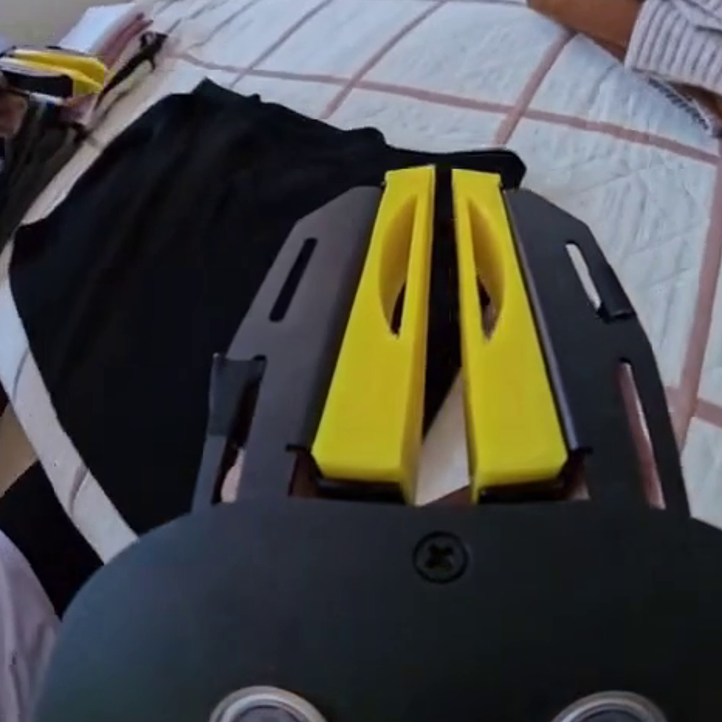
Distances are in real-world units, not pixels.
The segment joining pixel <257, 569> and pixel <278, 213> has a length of 31.9 cm.
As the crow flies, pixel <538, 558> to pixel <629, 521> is 1.3 cm.
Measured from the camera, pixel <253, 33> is 51.3 cm away.
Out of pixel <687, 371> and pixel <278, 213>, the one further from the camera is pixel <278, 213>.
